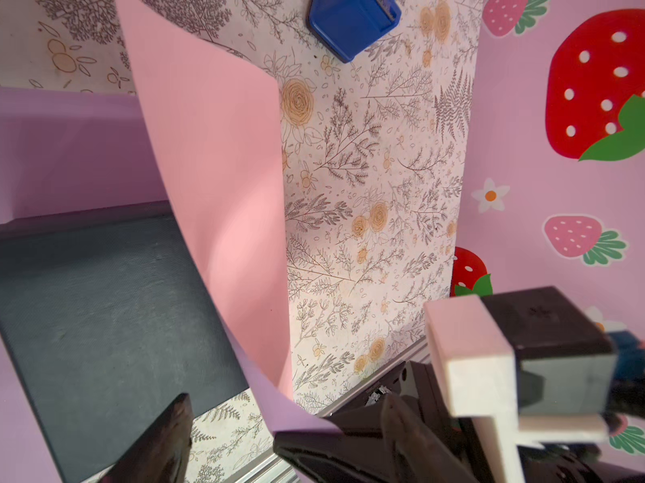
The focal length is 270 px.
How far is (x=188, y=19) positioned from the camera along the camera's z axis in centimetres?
19.5

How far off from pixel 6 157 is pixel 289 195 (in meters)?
0.21

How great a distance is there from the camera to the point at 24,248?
100 millimetres

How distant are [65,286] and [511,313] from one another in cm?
18.5

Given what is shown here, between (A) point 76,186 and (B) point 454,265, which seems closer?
(A) point 76,186

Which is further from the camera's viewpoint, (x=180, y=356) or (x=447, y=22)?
(x=447, y=22)

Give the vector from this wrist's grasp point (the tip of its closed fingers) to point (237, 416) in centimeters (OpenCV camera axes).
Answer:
(-8.1, 12.6, 19.0)

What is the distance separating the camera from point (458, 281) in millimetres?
655

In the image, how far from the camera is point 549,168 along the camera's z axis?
51.4cm

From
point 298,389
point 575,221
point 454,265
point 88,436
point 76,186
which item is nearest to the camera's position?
point 88,436

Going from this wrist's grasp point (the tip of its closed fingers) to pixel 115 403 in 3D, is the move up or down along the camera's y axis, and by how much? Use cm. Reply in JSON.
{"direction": "down", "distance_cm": 2.9}

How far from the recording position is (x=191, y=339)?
0.15m

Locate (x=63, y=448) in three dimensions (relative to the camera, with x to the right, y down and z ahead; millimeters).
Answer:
(-135, 101, 120)

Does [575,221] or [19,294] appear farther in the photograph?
[575,221]

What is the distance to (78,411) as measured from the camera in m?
0.12

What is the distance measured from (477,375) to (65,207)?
23.7 centimetres

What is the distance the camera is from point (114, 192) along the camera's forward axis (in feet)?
0.58

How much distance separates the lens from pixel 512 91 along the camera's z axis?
0.53m

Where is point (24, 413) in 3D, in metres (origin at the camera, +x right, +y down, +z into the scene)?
(-0.206, 0.111, 0.157)

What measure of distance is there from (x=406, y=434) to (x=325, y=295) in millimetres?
271

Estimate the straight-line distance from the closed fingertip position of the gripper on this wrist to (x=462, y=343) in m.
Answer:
0.06

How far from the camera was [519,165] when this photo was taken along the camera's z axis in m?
0.54

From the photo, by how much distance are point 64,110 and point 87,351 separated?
0.14 metres

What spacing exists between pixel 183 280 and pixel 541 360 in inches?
6.18

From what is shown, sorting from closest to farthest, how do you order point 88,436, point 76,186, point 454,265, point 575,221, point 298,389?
point 88,436, point 76,186, point 298,389, point 575,221, point 454,265

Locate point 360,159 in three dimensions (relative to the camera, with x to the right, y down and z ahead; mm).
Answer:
(44, -93, 348)

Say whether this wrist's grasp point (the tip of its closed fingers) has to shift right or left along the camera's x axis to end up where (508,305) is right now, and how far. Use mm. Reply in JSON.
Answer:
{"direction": "right", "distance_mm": 80}
